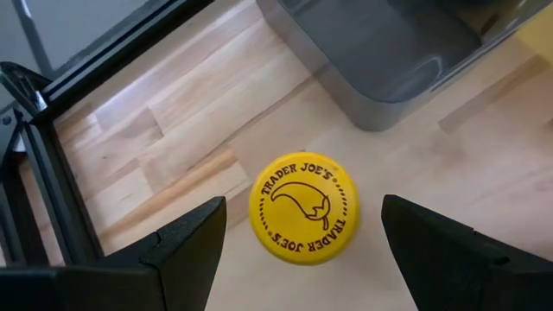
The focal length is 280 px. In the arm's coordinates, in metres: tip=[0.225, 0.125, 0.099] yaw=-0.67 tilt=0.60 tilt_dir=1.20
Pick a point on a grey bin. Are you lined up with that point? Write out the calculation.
Grey bin: at (381, 47)
Where the gripper would land if lowered vertically: (307, 208)
Offset right in the picture ≈ 0.056 m
Offset up in the picture ≈ 0.139 m
Picture right, in the arm's axes = (cos(yaw), sin(yaw)) = (cos(-0.67), sin(-0.67)) = (0.784, -0.621)
Picture up, in the arm's axes = (-sin(yaw), cos(yaw)) = (0.621, 0.784)
Move = offset right × picture right + offset up × picture up = 0.056 × (0.784, -0.621) + 0.139 × (0.621, 0.784) = (0.130, 0.074) m
Target = tip + move = (0.225, 0.125) + (0.130, 0.074) = (0.355, 0.199) m
Length of the move = √(0.130² + 0.074²) = 0.150 m
Lined up (within 0.02 m)? 0.150 ≥ 0.02, so no
